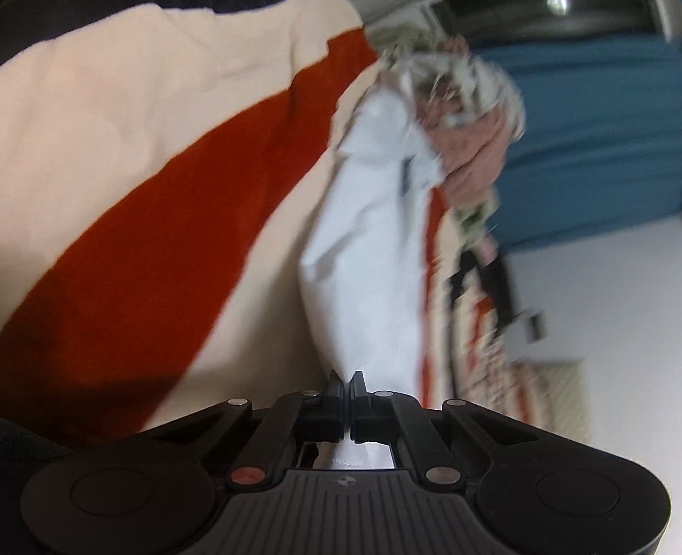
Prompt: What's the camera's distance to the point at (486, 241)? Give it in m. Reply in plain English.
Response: About 1.802 m from the camera.

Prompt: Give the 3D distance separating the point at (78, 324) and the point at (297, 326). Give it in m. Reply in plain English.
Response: Looks like 0.141 m.

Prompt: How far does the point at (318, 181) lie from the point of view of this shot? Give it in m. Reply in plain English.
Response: It's roughly 0.294 m from the lens.

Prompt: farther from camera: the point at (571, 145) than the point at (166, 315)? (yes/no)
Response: yes

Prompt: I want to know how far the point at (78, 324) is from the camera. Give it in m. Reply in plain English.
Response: Maybe 0.101 m.

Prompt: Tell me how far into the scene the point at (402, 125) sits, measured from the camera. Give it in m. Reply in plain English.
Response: Close to 0.512 m.

